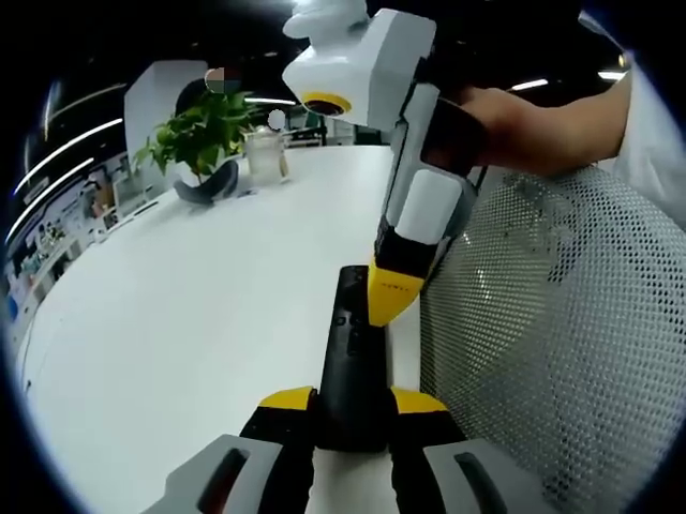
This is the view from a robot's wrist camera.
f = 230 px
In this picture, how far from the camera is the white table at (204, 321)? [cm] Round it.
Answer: Roughly 17 centimetres from the viewpoint.
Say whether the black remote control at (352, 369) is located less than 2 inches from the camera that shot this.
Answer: No.
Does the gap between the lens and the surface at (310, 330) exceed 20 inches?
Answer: No.
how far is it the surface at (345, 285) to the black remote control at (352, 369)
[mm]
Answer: Close to 78 millimetres.
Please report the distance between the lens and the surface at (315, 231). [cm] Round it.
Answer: Around 30 centimetres.
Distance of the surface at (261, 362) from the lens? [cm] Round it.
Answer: Close to 14 centimetres.
